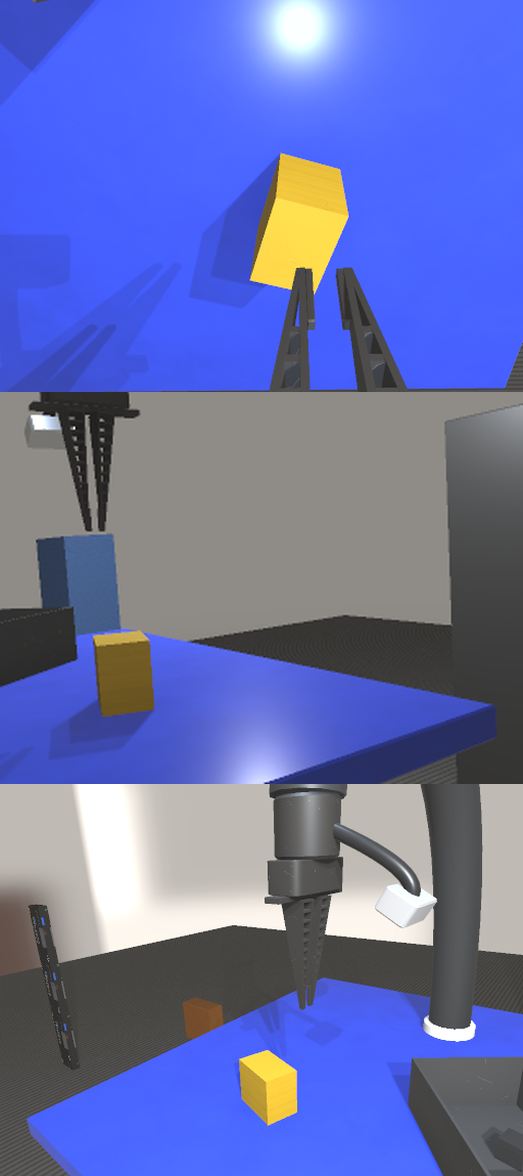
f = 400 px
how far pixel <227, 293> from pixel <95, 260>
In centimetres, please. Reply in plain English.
The straight-line distance between pixel <227, 293> and pixel <95, 260> is 12.1 centimeters.
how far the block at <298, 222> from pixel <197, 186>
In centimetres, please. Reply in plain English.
The straight-line distance between the block at <298, 222> and pixel <197, 186> is 10.4 centimeters.
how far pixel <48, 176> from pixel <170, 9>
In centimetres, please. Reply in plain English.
The straight-line distance between pixel <48, 176> and pixel <170, 9> is 16.6 centimeters.
